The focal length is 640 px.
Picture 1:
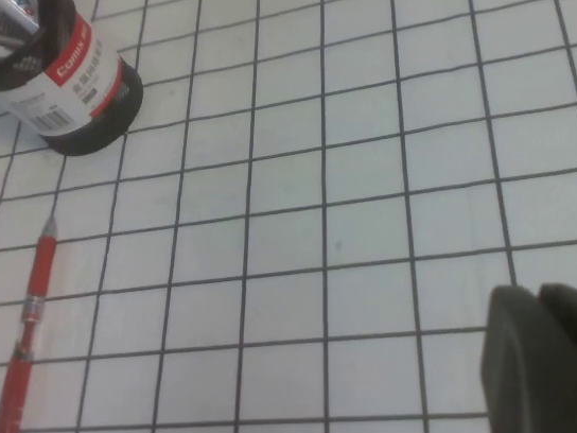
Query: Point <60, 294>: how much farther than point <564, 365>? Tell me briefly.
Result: About 32.4 cm.
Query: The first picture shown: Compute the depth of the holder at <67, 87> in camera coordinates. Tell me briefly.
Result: I'd estimate 40.5 cm.
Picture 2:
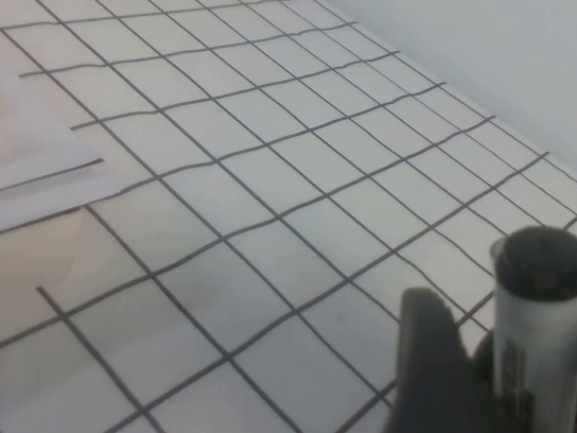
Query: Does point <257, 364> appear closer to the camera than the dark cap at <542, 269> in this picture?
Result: no
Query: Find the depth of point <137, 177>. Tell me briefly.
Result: The depth is 31.2 cm.
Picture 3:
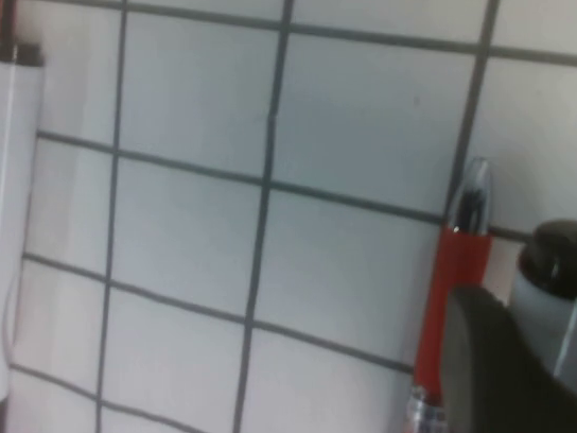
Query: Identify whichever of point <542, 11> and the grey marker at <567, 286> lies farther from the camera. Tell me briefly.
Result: Point <542, 11> sits farther back.
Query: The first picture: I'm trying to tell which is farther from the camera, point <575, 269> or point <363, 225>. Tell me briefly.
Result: The more distant is point <363, 225>.
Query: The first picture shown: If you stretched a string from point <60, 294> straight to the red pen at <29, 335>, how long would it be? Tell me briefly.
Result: Just about 3.0 cm.
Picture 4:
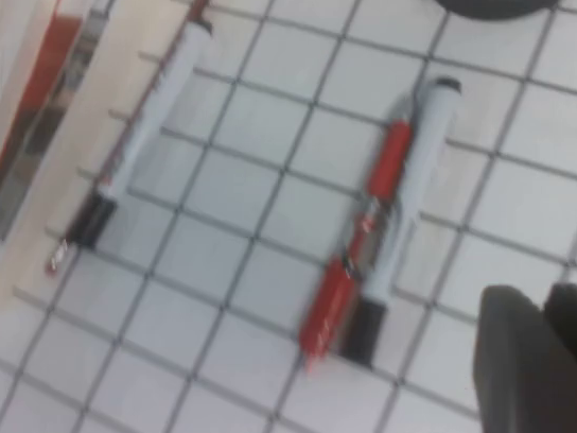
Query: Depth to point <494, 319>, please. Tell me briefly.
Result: Somewhere near 10.6 cm.
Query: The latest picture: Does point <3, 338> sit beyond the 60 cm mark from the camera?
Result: no
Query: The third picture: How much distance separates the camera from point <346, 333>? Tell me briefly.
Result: Maybe 18.1 cm.
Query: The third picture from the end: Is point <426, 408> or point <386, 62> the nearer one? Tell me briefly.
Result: Point <426, 408> is nearer.
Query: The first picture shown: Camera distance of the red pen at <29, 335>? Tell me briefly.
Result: Roughly 39.7 cm.
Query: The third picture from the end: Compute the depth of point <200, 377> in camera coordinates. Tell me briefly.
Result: 24.0 cm.
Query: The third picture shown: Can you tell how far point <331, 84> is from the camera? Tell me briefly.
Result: About 16.9 cm from the camera.
